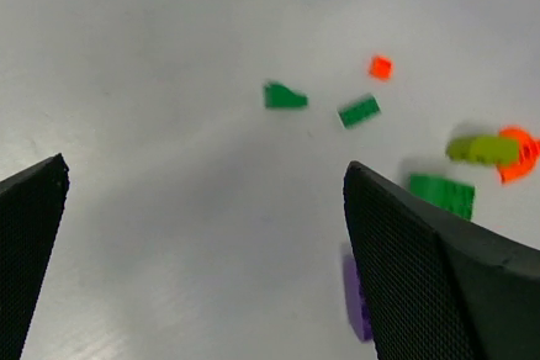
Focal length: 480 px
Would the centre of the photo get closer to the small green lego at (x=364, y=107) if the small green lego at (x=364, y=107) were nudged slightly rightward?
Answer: no
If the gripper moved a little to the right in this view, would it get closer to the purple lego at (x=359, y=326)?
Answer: yes
